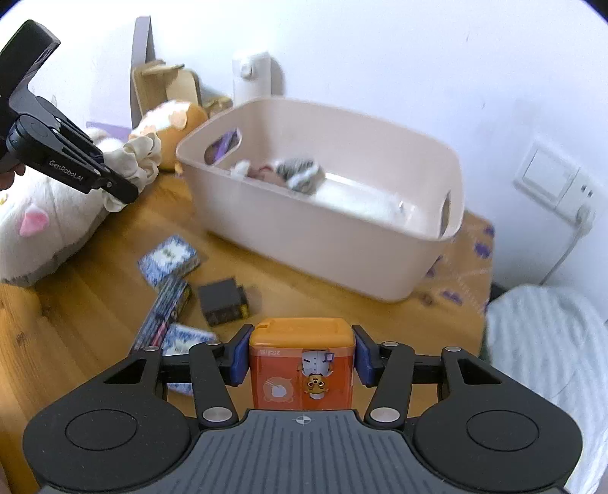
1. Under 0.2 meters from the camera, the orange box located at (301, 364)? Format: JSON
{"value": true}
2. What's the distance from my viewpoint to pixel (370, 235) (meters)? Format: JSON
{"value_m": 0.218}
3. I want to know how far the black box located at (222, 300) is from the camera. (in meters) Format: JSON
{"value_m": 0.259}
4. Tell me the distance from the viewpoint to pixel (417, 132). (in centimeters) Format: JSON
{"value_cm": 31.6}
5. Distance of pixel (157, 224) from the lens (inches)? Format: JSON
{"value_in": 14.2}
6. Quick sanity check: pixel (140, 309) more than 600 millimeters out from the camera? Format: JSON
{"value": false}
